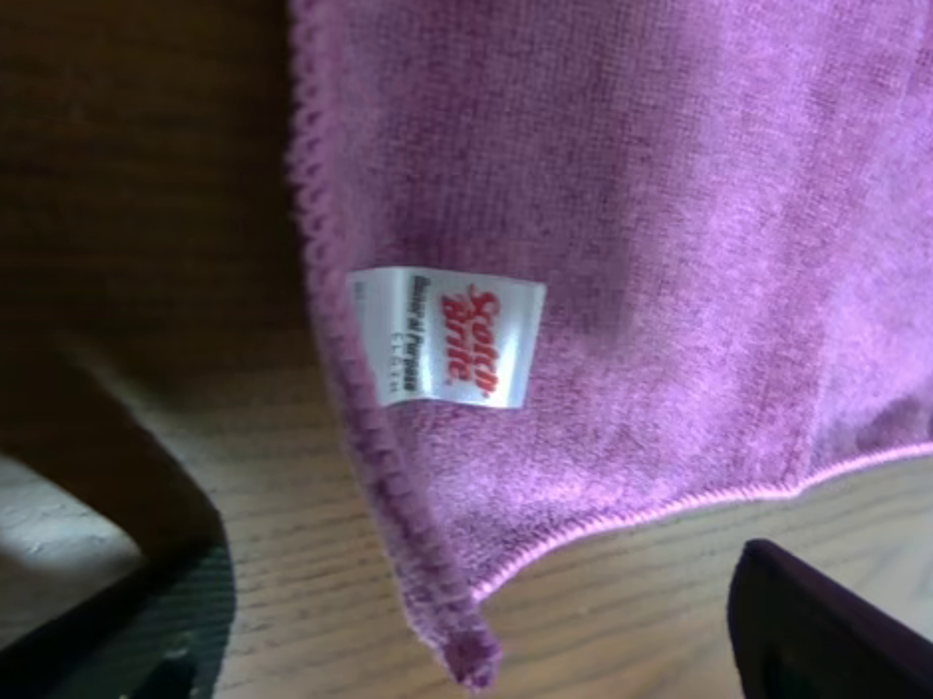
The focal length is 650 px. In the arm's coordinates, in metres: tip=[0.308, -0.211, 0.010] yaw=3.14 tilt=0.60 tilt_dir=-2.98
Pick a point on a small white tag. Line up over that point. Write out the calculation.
Small white tag: pixel (451, 322)
Going straight down, the gripper lands at: (411, 511)
Gap right in the picture ≈ 0.008 m
Gap up in the picture ≈ 0.032 m
Picture right, in the arm's axes = (cos(yaw), sin(yaw)) = (cos(3.14), sin(3.14)) = (-1.000, 0.002)
Picture up, in the arm's axes = (-sin(yaw), cos(yaw)) = (-0.002, -1.000)
Move = gap right × picture right + gap up × picture up = 0.008 × (-1.000, 0.002) + 0.032 × (-0.002, -1.000) = (-0.008, -0.032) m
New position = tip + move = (0.308, -0.211) + (-0.008, -0.032) = (0.300, -0.243) m
Distance to move = √((-0.008)² + (-0.032)²) = 0.033 m
Already lined up (within 0.02 m)? 0.033 ≥ 0.02, so no
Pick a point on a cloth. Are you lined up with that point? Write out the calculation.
Cloth: pixel (781, 169)
Going straight down, the gripper lands at: (411, 511)
Gap right in the picture ≈ 0.090 m
Gap up in the picture ≈ 0.052 m
Picture right, in the arm's axes = (cos(yaw), sin(yaw)) = (cos(3.14), sin(3.14)) = (-1.000, 0.002)
Picture up, in the arm's axes = (-sin(yaw), cos(yaw)) = (-0.002, -1.000)
Move = gap right × picture right + gap up × picture up = 0.090 × (-1.000, 0.002) + 0.052 × (-0.002, -1.000) = (-0.090, -0.052) m
New position = tip + move = (0.308, -0.211) + (-0.090, -0.052) = (0.218, -0.263) m
Distance to move = √((-0.090)² + (-0.052)²) = 0.104 m
Lined up (within 0.02 m)? 0.104 ≥ 0.02, so no
